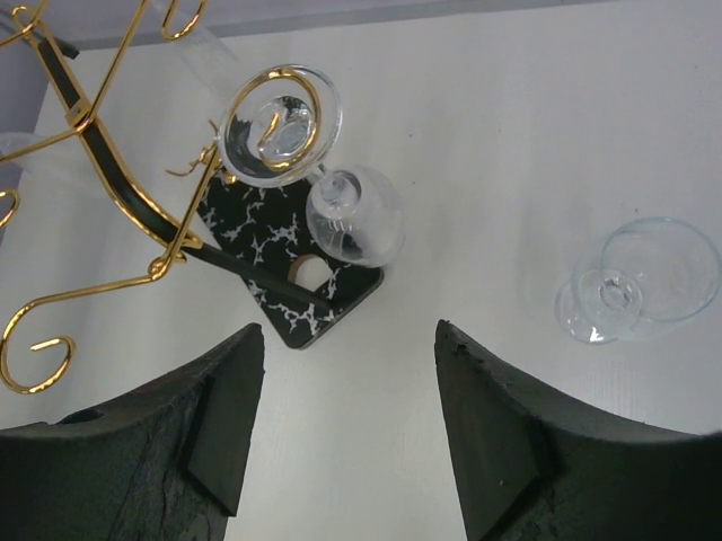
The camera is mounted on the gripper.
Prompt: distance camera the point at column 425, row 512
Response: 43.9 centimeters

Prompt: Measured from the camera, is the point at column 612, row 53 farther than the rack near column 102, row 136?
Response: yes

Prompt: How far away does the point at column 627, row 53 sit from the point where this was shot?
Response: 47.4 centimeters

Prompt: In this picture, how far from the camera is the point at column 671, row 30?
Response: 46.5 centimeters

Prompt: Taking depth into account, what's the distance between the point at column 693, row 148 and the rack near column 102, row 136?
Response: 52.5 centimeters

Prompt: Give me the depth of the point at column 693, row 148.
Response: 43.4 centimeters

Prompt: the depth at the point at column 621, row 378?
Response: 41.3 centimeters

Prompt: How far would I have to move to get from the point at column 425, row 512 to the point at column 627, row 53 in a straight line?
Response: 52.9 centimeters

